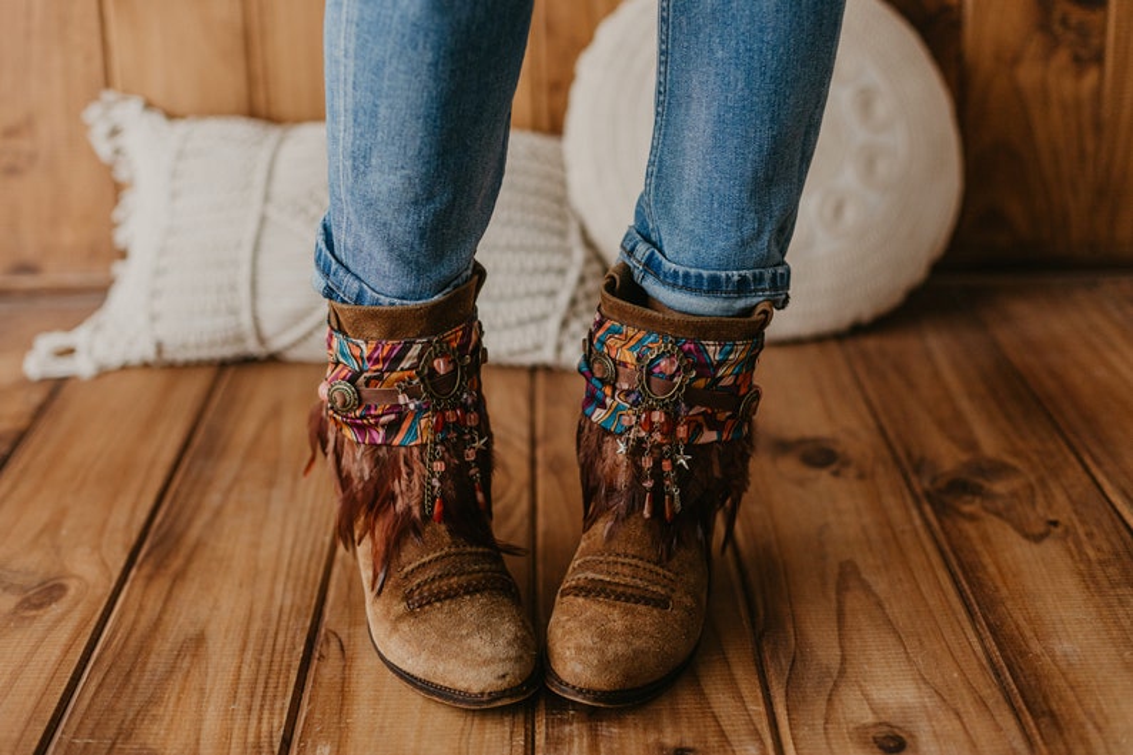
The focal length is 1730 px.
The camera sees the ankle boot located at (649,491) at a depth of 1.23 meters.
The camera's distance to the white knit pillow located at (260,246) comes out to 1.67 meters.
Of the surface at (685,537) and the surface at (1052,149), the shallower in depth is the surface at (685,537).
From the lens, the rolled denim cuff located at (702,281) is about 1.19 meters away.
